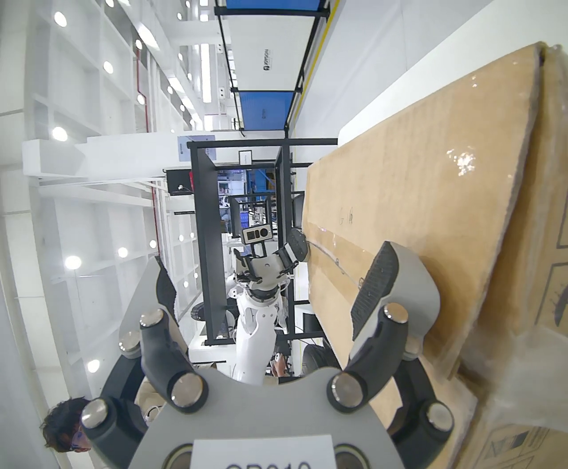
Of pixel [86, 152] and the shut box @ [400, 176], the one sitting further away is pixel [86, 152].
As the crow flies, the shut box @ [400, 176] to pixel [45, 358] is 4.19 m.
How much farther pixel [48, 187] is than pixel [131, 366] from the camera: 2.71 m.
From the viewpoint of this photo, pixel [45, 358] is 2.51 m away.
